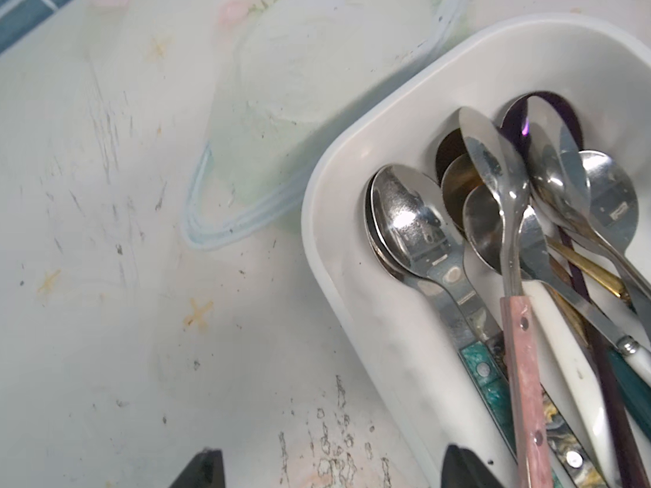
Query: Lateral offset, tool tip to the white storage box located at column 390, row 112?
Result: Right by 1.1 in
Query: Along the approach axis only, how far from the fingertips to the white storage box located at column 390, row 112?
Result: 5.2 in
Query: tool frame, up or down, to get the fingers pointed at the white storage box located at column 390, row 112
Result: Up
